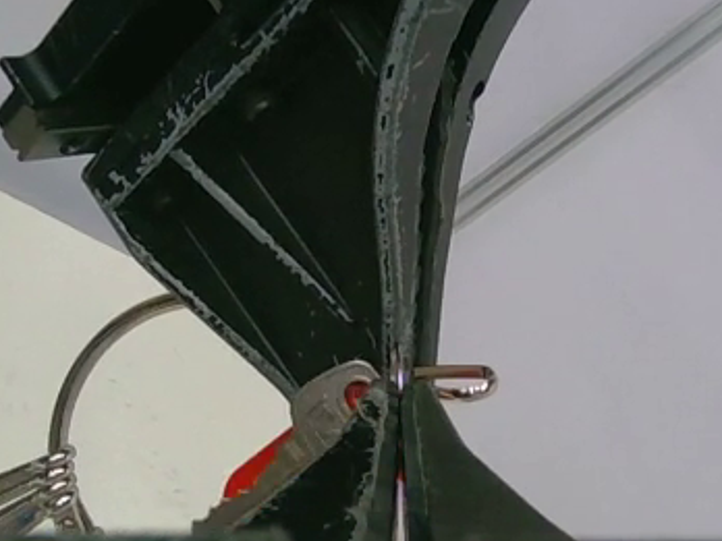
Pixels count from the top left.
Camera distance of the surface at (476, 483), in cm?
9.4 cm
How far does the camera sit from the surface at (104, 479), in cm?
63.8 cm
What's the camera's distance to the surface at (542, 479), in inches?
29.9 in
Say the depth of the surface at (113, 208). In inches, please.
6.4 in
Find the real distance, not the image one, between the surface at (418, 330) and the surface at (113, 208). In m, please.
0.066 m
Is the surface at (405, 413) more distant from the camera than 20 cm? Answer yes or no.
no
